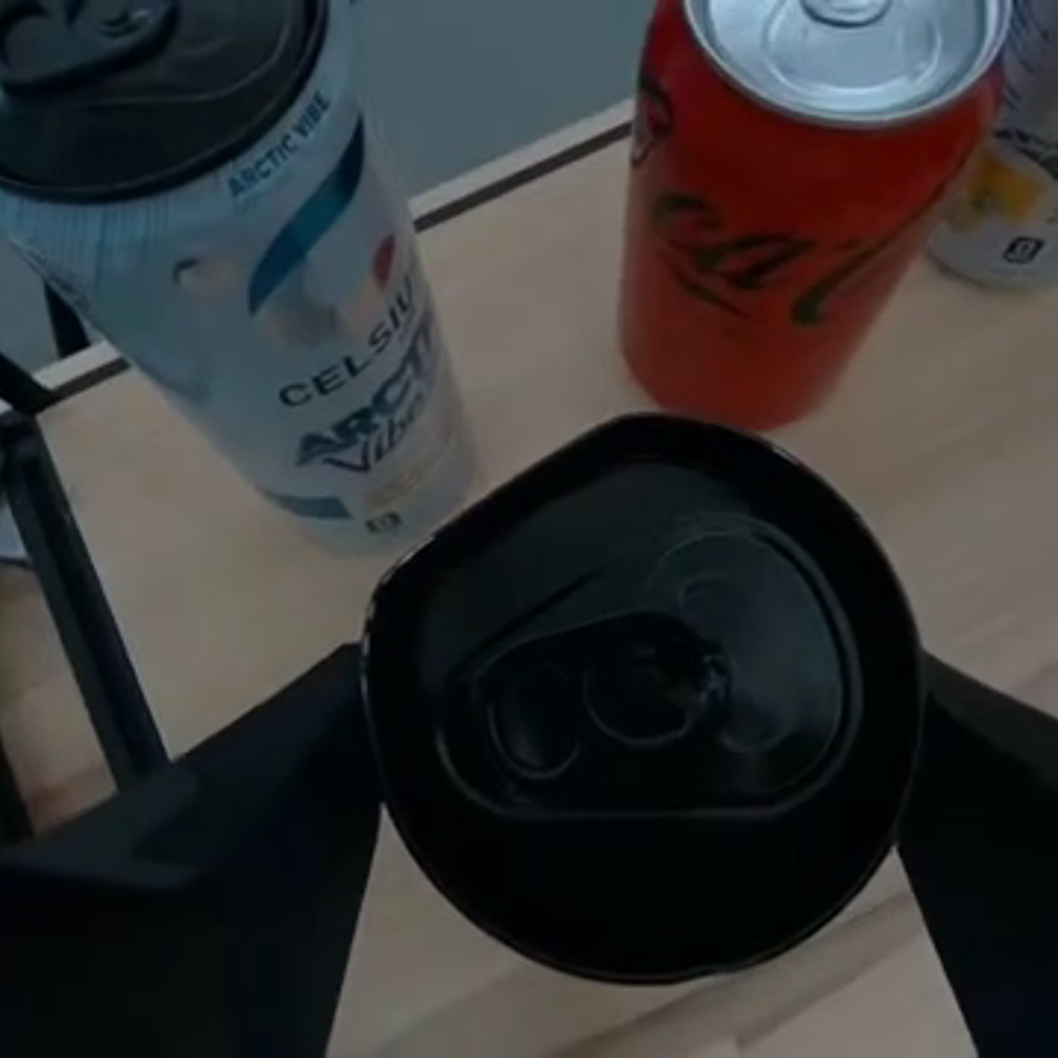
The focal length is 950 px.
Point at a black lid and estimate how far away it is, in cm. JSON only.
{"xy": [642, 648], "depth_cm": 9.2}
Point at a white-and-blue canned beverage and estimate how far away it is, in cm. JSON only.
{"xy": [145, 130], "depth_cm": 11.4}
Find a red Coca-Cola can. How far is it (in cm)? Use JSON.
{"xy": [818, 101], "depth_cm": 15.0}
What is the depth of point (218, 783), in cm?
6.9
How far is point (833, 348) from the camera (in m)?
0.217
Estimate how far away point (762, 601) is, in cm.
9.4
